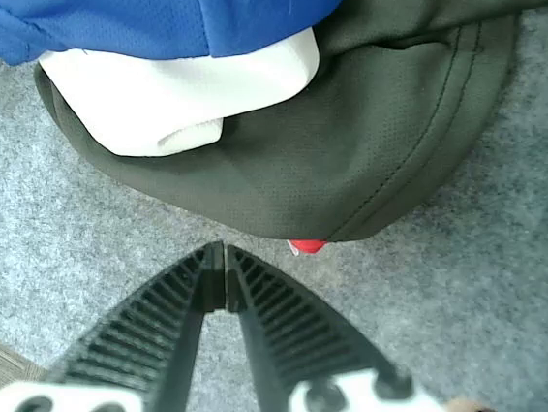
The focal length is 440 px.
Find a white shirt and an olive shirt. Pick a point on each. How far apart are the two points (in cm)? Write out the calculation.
White shirt: pixel (173, 92), depth ≈ 14.2 cm
Olive shirt: pixel (366, 141), depth ≈ 14.3 cm
Offset in the image plane ≈ 6.5 cm
Depth offset = 14.3 - 14.2 = 0.1 cm
Straight-line distance = √(offset in the image plane² + depth offset²) = √(6.5² + 0.1²) = 6.5 cm
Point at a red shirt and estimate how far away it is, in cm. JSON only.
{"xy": [308, 246], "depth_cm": 16.6}
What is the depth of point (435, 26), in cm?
14.9
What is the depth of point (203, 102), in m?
0.145
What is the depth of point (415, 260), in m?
0.176
